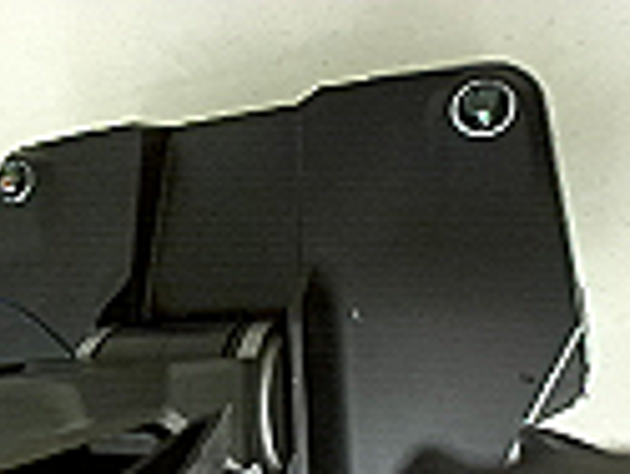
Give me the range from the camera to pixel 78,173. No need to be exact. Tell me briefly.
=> 53 cm, roughly.
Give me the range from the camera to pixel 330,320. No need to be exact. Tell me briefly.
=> 40 cm, roughly.
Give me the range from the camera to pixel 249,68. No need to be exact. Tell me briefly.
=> 81 cm, roughly.
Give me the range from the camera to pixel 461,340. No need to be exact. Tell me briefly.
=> 39 cm, roughly.
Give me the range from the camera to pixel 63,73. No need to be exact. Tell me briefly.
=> 90 cm, roughly.
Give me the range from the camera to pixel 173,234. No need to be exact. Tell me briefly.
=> 51 cm, roughly.
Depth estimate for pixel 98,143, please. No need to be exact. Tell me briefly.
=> Close to 53 cm.
